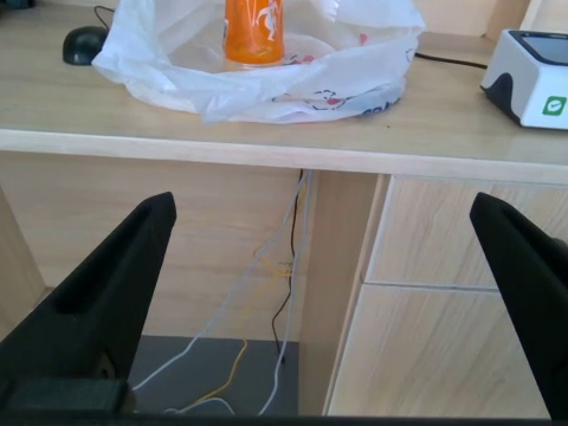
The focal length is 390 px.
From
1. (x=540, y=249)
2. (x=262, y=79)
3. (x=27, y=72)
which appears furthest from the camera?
(x=27, y=72)

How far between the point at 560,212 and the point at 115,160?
824mm

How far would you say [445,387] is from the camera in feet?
1.696

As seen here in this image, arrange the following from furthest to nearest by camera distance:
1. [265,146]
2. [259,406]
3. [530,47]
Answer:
[259,406], [530,47], [265,146]

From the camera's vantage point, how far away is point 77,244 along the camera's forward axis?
1031 mm

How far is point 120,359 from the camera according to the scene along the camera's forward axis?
0.293ft

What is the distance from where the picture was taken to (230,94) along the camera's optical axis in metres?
0.265

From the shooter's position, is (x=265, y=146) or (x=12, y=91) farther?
(x=12, y=91)

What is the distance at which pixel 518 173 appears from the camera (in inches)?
12.50

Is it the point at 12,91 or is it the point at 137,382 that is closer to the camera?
the point at 12,91

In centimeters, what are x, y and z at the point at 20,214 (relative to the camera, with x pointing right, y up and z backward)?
(-65.1, -0.5, -97.4)

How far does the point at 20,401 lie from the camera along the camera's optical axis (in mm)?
62

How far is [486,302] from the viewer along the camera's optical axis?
0.423m

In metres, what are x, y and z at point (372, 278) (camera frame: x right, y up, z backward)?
(0.092, -0.069, -0.401)

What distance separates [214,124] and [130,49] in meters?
0.087

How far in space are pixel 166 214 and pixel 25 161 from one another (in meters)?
0.944

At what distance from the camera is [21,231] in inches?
39.48

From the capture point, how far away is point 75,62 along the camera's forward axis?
446 mm

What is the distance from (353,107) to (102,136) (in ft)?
0.697

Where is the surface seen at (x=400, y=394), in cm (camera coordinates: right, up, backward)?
(16.1, -25.2, -52.7)

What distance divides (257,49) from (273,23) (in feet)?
0.103

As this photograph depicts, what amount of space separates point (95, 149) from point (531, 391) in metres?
0.616

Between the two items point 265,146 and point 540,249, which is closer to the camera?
point 540,249
